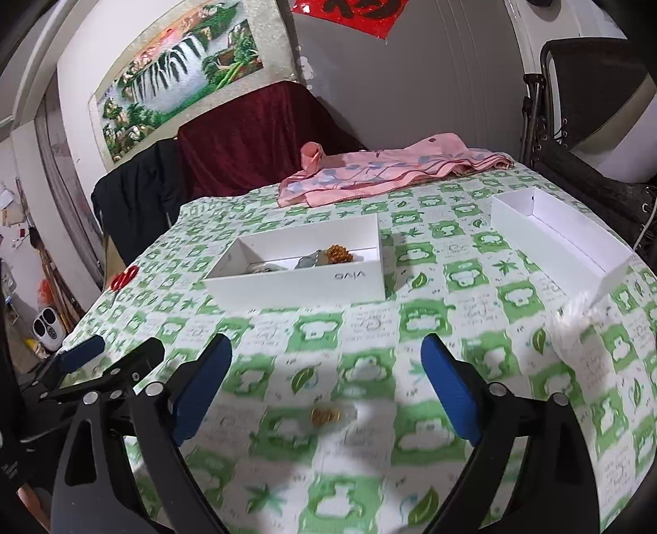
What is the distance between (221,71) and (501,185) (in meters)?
0.909

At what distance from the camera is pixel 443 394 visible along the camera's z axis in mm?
82

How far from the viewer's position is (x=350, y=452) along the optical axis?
12.3 centimetres

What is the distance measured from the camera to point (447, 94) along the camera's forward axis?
0.604m

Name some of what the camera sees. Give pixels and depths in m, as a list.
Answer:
- pink cloth (382, 172): 0.484 m
- small gold trinket (325, 416): 0.147 m

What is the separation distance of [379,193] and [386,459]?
1.357 feet

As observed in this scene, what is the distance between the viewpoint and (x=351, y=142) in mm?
754

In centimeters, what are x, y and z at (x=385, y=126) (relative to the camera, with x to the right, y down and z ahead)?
(18.4, -45.3, 71.9)

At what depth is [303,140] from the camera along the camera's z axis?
1.973 feet

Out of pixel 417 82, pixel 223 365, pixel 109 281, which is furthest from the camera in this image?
pixel 109 281

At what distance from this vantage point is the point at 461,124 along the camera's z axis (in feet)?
2.129

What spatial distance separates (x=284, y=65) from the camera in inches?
24.03

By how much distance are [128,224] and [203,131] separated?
21.92 inches

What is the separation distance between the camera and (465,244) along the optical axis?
0.260m

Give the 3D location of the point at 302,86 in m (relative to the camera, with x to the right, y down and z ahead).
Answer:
(-0.076, -0.530, 0.608)

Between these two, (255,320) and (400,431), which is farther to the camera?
(255,320)

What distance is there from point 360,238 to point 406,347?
0.503ft

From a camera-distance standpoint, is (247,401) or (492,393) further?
(247,401)
